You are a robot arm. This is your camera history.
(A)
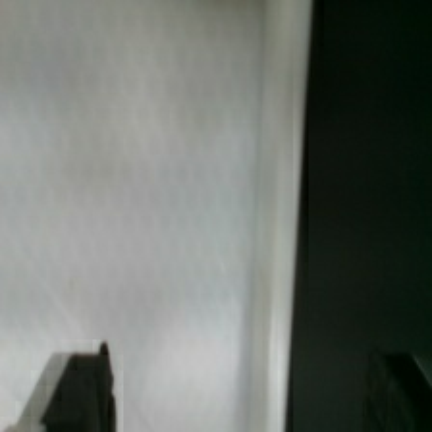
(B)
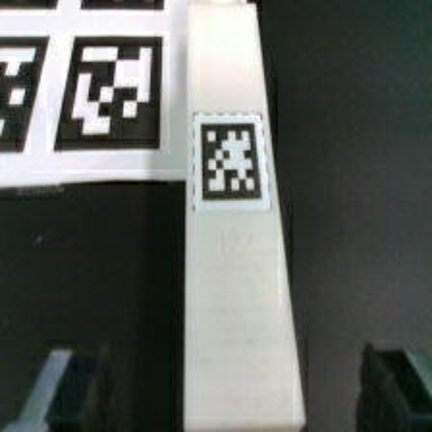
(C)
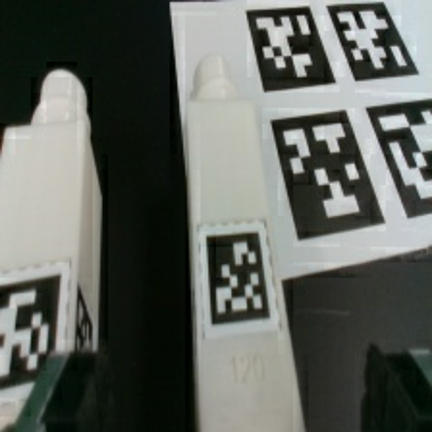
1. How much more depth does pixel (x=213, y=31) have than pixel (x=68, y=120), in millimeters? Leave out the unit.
68
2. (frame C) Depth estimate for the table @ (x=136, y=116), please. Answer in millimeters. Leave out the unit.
175
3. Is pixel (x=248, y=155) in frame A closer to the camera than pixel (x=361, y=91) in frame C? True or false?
True
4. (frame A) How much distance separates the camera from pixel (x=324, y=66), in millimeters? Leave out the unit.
130
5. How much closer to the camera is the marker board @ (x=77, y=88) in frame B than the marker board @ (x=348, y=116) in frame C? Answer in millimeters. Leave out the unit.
32
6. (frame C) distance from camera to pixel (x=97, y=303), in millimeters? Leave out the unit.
131
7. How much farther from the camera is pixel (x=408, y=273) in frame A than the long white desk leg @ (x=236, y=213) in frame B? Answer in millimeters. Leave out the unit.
55
